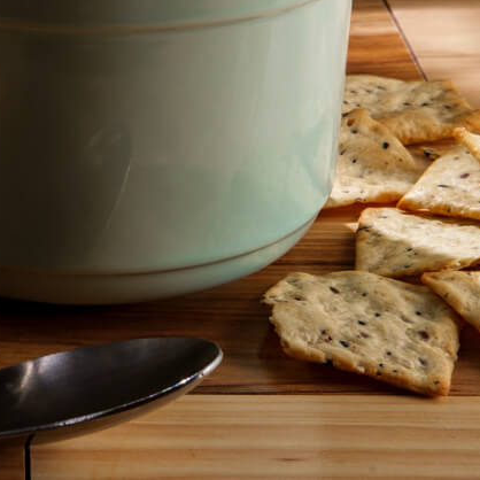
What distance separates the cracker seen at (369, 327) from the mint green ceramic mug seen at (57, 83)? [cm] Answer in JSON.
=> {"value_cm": 8.6}
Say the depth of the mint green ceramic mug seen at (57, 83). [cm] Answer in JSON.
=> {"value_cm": 37.3}
